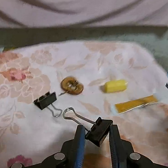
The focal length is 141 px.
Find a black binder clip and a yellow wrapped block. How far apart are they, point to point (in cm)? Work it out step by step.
Black binder clip: at (98, 131), depth ≈ 12.1 cm
Yellow wrapped block: at (115, 85), depth ≈ 19.5 cm
Difference across the image ≈ 5.0 cm
Depth difference = 19.5 - 12.1 = 7.4 cm
Straight-line distance = sqrt(difference across the image^2 + depth difference^2) = sqrt(5.0^2 + 7.4^2) = 8.9 cm
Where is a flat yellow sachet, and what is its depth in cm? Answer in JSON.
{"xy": [137, 104], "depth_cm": 18.3}
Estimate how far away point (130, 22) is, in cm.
91.9
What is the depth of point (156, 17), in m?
0.907
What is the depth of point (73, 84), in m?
0.189
